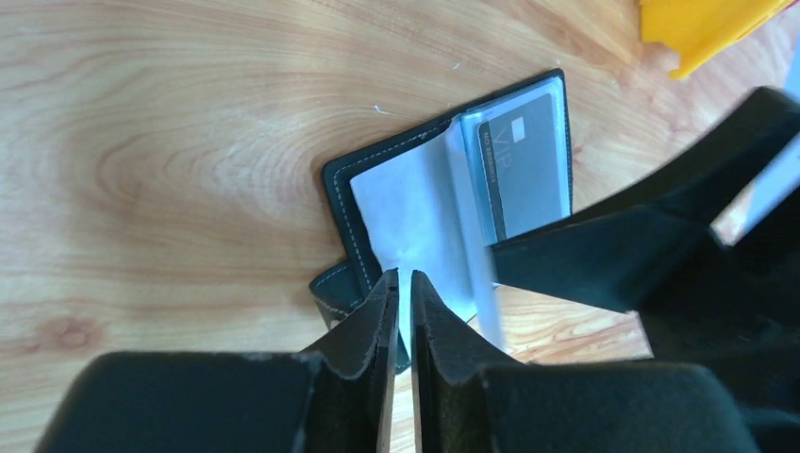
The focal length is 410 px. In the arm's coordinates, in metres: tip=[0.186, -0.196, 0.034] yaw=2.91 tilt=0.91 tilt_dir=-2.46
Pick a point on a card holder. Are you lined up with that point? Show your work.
Card holder: at (340, 288)
Going straight down, the gripper lands at: (369, 264)
Gap right in the image ≈ -0.011 m
Gap up in the image ≈ -0.010 m
Image right, in the arm's axes = (cos(yaw), sin(yaw)) = (cos(2.91), sin(2.91)) = (-0.973, 0.230)
Image up, in the arm's axes = (-sin(yaw), cos(yaw)) = (-0.230, -0.973)
Move = gap right · image right + gap up · image up = -0.011 · (-0.973, 0.230) + (-0.010) · (-0.230, -0.973) = (0.013, 0.007) m
Goal = tip + move = (0.186, -0.196) + (0.013, 0.007) = (0.199, -0.189) m
Length of the move = √(0.013² + 0.007²) = 0.015 m
Lined up (within 0.02 m)? 0.015 < 0.02, so yes
